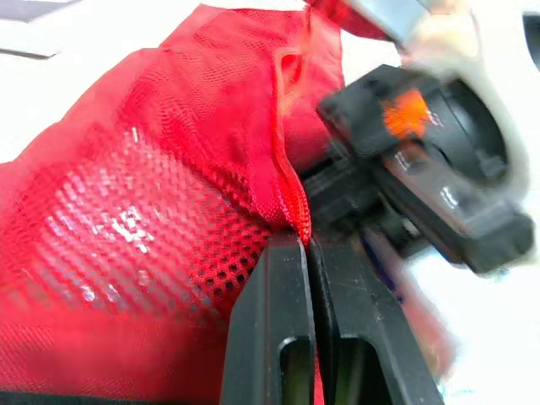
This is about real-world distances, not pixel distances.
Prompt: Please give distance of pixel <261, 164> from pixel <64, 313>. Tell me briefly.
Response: Just about 2.8 inches.

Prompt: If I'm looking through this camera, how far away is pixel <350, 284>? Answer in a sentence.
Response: It's 2.6 inches away.

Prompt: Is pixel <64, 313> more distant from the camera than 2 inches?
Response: Yes.

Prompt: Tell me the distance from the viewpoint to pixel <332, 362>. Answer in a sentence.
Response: Its depth is about 2.4 inches.

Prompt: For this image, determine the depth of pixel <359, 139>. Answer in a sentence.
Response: That's 3.8 inches.

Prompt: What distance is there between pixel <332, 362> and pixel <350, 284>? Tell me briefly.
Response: 0.6 inches

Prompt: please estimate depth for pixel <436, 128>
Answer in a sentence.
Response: I'd say 3.8 inches.

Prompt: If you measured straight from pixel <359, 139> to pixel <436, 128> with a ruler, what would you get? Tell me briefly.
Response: 0.9 inches or so.

